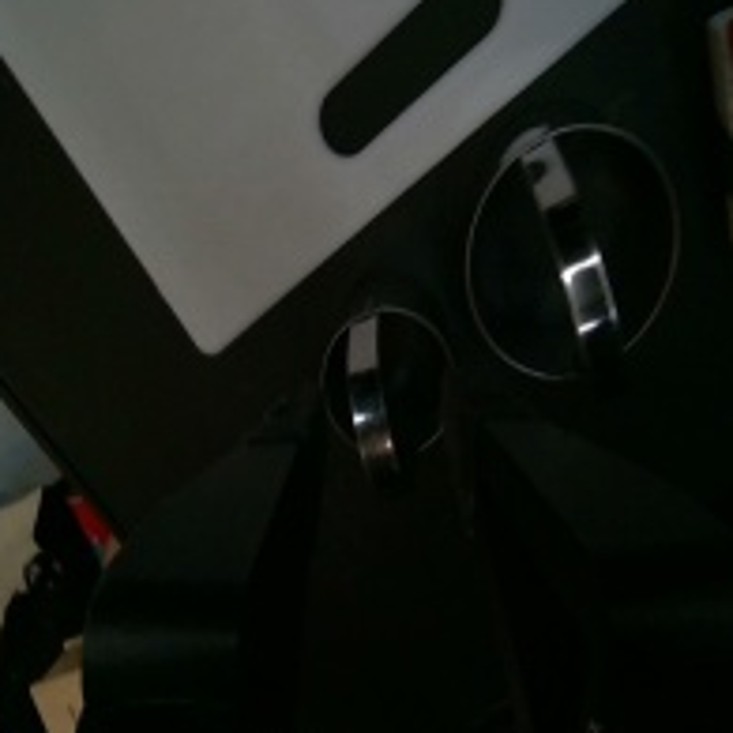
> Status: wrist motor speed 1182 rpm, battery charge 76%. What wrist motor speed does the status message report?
1182 rpm
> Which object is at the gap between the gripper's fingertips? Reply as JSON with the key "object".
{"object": "smaller round metal cutter with a strap handle"}
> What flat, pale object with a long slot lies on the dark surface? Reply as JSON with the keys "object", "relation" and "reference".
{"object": "white cutting board", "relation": "on", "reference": "dark surface"}
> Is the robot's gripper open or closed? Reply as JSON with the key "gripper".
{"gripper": "open"}
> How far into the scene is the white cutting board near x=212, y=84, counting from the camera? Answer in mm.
246 mm
